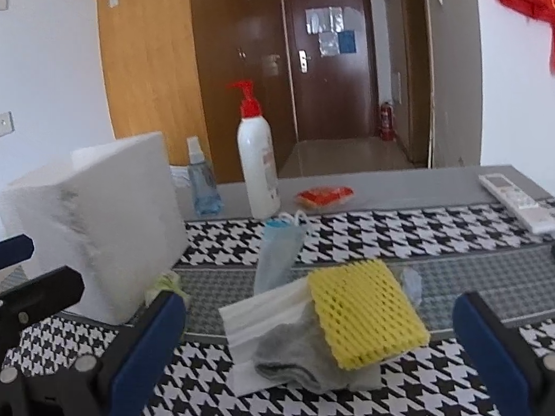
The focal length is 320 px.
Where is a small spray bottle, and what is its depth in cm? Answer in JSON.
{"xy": [202, 185], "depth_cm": 48.6}
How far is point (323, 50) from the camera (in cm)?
352.8
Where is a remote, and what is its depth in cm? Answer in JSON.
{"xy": [519, 201], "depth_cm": 39.4}
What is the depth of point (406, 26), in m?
2.380
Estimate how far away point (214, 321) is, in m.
0.281
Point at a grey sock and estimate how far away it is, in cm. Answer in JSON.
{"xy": [294, 357], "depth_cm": 20.8}
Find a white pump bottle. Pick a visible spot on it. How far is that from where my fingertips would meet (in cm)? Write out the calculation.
Where the fingertips would meet: pixel (321, 290), depth ≈ 12.9 cm
White pump bottle: pixel (257, 164), depth ≈ 43.5 cm
Ahead = object depth − fingertip depth = 43.5 − 12.9 = 30.6 cm
Right of the fingertips ≈ -8.4 cm
Down from the fingertips ≈ -8.6 cm
Distance = √(ahead² + right² + down²) = √(30.6² + (-8.4)² + (-8.6)²) = 32.9 cm
